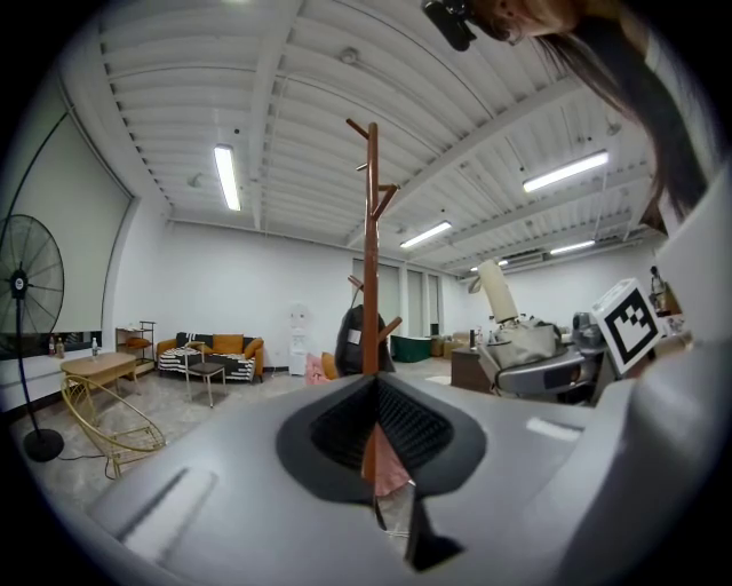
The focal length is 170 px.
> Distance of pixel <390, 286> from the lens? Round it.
4.4m
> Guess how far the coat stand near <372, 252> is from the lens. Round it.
0.4m
